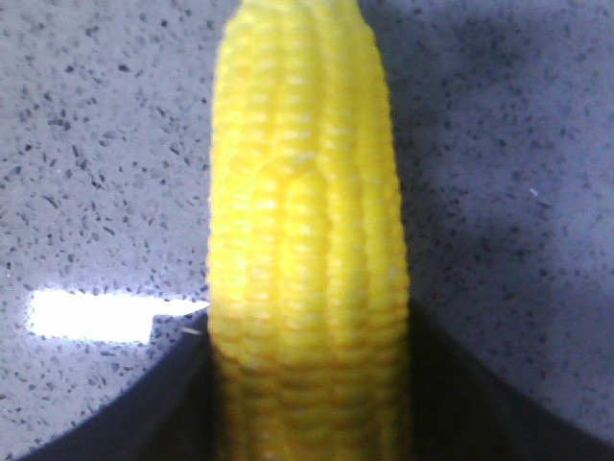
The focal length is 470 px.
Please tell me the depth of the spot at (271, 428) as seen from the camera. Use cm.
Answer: 8.6 cm
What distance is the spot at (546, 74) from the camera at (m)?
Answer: 0.138 m
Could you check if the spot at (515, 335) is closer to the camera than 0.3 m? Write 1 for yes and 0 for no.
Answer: 1
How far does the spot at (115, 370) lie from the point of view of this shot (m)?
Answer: 0.142 m
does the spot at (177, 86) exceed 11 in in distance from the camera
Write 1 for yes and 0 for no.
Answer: 0
